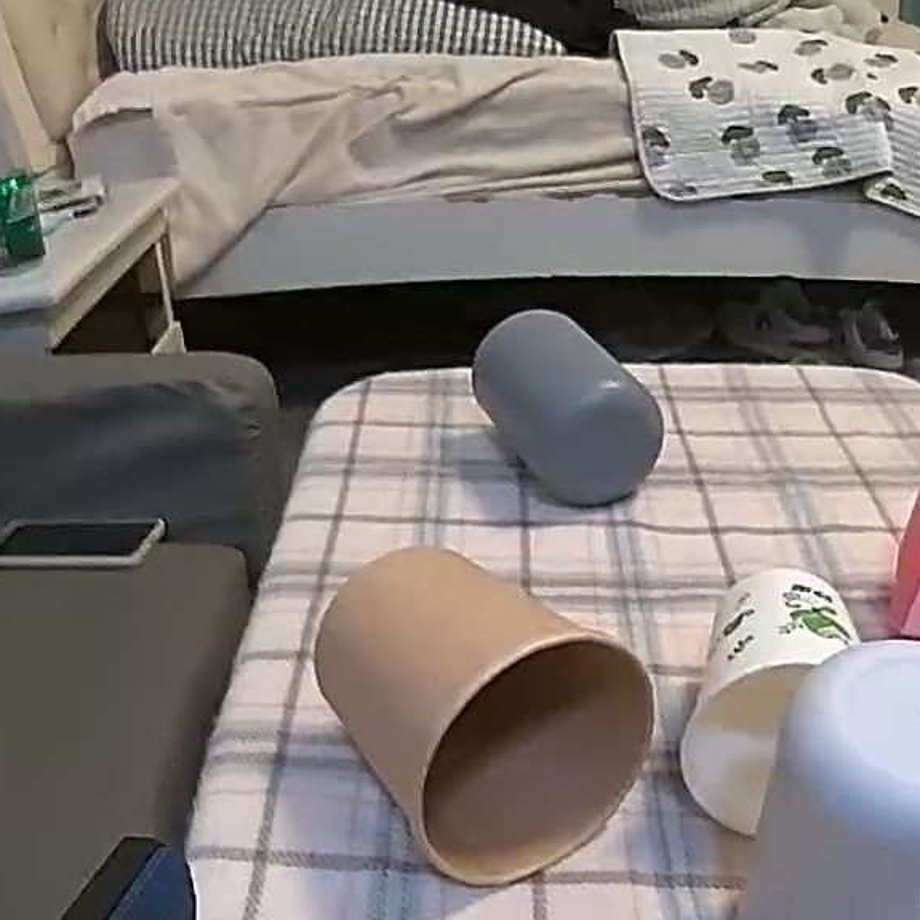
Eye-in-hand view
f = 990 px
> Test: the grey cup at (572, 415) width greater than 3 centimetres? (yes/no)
yes
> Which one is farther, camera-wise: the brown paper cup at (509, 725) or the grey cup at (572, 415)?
the grey cup
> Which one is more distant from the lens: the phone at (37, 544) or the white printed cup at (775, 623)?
the phone
